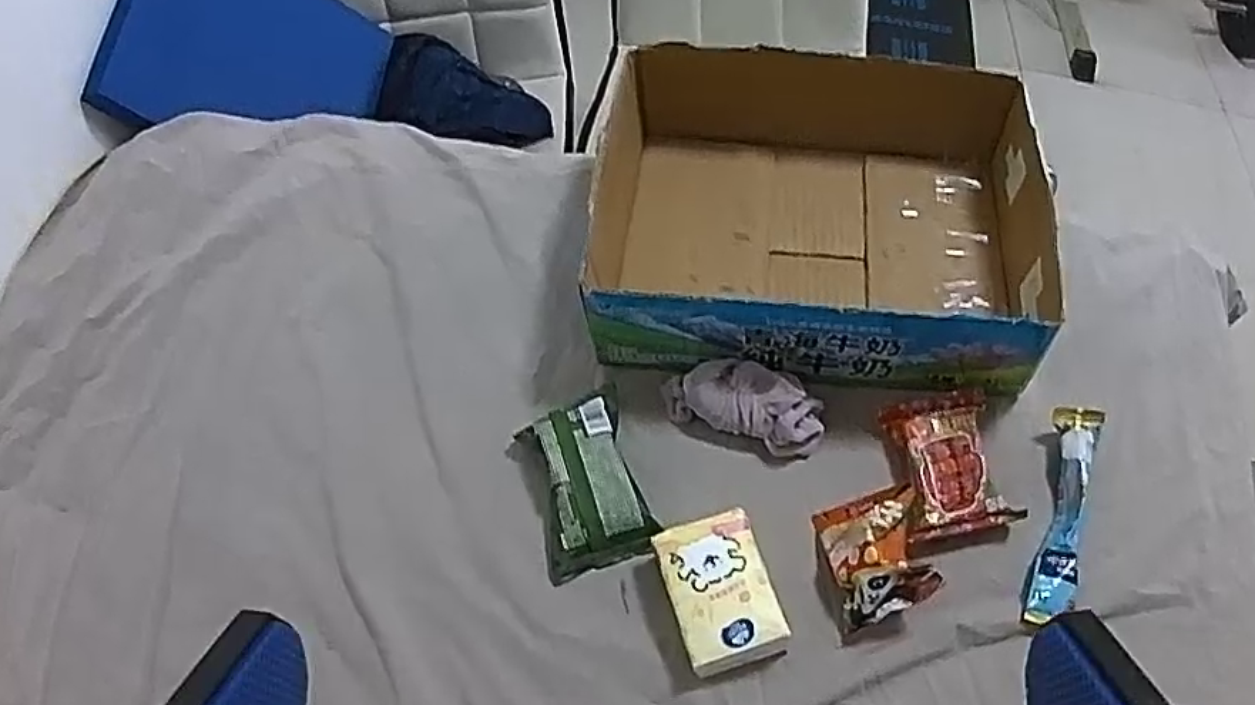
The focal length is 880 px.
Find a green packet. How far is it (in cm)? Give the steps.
Pixel: (584, 490)
Opposite edges: (554, 411), (611, 566)
Size in pixels = √((611 - 554)² + (566 - 411)²) = 165 px
Real size ≈ 10.8 cm
Depth = focal length × real size / size in pixels = 880 × 10.8 / 165 = 57.6 cm
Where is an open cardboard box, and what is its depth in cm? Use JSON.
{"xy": [824, 205], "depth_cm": 69.4}
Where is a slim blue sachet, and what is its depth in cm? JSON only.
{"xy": [1066, 519], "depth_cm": 54.5}
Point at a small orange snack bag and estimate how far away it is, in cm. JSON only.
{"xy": [873, 554], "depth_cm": 53.9}
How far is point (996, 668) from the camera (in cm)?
49.5
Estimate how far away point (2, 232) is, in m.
0.662
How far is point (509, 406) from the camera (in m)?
0.606
